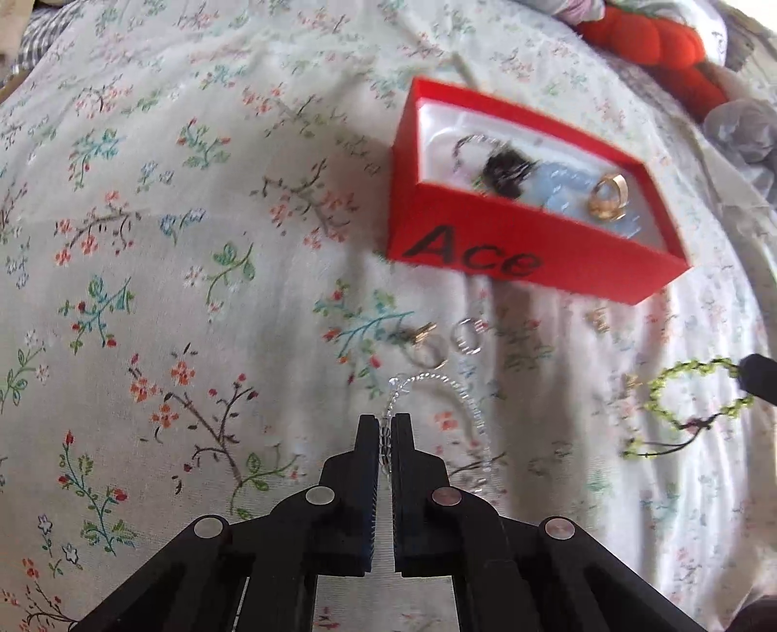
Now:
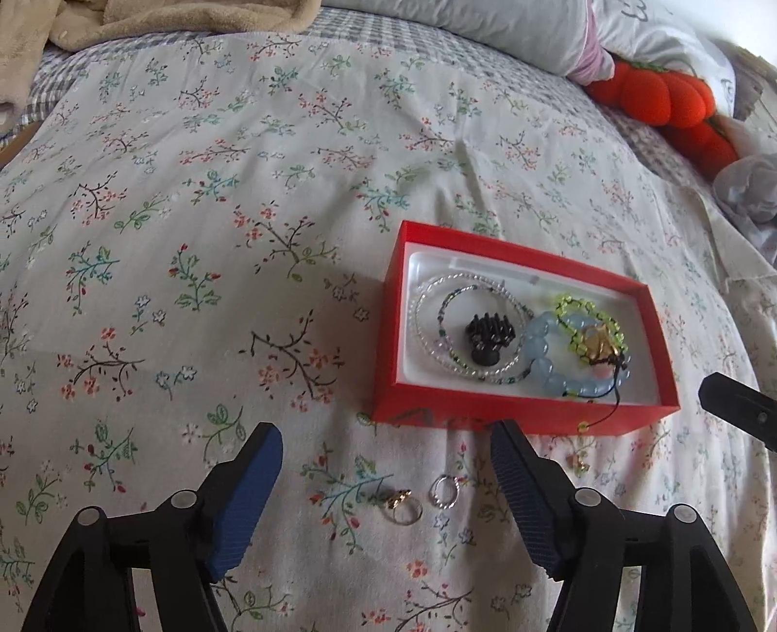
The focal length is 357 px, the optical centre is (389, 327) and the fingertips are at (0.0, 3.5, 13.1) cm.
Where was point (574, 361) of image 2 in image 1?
[586, 210]
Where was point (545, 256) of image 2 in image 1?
[549, 121]
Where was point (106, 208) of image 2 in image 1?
[111, 102]
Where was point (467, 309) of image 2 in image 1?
[478, 156]
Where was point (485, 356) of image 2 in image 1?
[506, 188]
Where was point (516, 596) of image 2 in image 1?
[556, 456]
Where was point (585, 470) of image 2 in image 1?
[604, 331]
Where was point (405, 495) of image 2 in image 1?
[428, 331]
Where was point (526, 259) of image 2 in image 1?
[531, 121]
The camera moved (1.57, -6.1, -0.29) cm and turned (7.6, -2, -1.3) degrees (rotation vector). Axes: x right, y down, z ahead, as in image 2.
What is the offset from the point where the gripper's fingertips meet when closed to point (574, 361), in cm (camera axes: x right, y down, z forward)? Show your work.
In image 1: (586, 210)
Lens distortion: too large to triangulate
Estimated depth: about 17.5 cm
Right of the camera: about 10.0 cm
Down from the camera: about 1.9 cm
From the fingertips = (right, down, depth) - fingertips = (10.0, 1.9, 17.5) - (0.0, 3.5, 13.1) = (10.0, -1.6, 4.4) cm
Between the fingers? no
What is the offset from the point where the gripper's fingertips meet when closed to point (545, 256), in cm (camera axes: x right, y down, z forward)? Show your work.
In image 1: (549, 121)
Lens distortion: too large to triangulate
Estimated depth: about 19.5 cm
Right of the camera: about 9.3 cm
Down from the camera: about -4.2 cm
From the fingertips = (right, down, depth) - fingertips = (9.3, -4.2, 19.5) - (0.0, 3.5, 13.1) = (9.3, -7.7, 6.4) cm
Between the fingers? no
